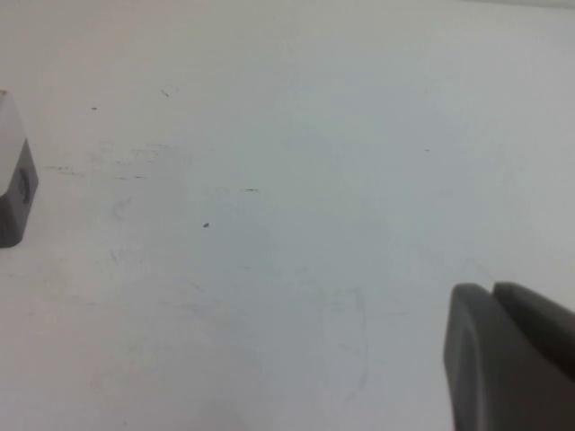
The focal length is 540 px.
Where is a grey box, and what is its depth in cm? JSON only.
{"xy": [19, 177], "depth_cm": 32.1}
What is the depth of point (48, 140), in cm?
39.2
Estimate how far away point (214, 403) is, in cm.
24.1
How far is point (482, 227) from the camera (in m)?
0.34
